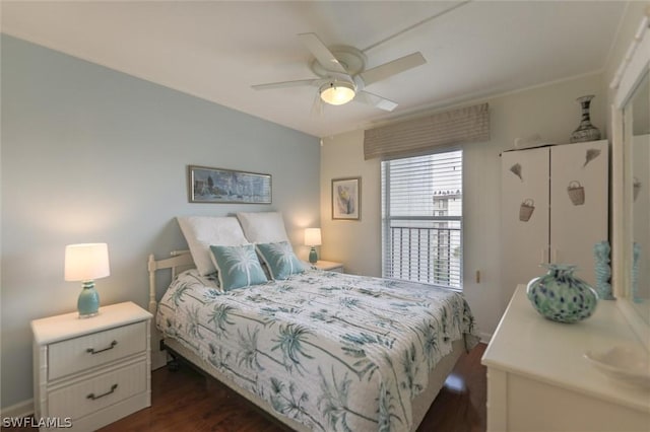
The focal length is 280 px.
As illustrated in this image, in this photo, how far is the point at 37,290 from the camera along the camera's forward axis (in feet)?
6.37

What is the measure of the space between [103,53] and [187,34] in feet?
2.52

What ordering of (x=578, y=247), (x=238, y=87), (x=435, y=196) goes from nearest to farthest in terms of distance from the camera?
1. (x=578, y=247)
2. (x=238, y=87)
3. (x=435, y=196)

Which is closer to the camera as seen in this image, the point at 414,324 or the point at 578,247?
the point at 414,324

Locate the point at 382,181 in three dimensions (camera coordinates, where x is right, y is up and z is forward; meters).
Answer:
(0.75, 0.46, 3.64)

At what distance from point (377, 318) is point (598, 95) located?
8.70ft

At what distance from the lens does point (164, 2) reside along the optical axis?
5.23 feet

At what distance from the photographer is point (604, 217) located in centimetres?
209

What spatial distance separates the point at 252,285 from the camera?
2434 mm

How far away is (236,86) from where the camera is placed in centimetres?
263

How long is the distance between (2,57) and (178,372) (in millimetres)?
2585

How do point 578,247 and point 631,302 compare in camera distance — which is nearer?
point 631,302

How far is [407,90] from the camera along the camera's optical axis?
8.93 feet

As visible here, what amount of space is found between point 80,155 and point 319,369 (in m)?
2.33

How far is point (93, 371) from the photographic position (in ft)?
5.83

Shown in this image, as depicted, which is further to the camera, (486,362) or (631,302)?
(631,302)

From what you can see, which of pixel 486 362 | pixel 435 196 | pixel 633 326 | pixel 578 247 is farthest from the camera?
pixel 435 196

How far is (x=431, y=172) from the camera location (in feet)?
10.7

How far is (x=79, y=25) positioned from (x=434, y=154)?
10.5 feet

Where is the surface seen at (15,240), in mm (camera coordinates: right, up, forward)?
(-2053, -165, 1860)

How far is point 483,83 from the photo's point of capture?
259 cm

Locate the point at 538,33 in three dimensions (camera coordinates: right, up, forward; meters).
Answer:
(1.43, 1.22, 1.87)

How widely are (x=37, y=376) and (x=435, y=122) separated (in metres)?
3.90
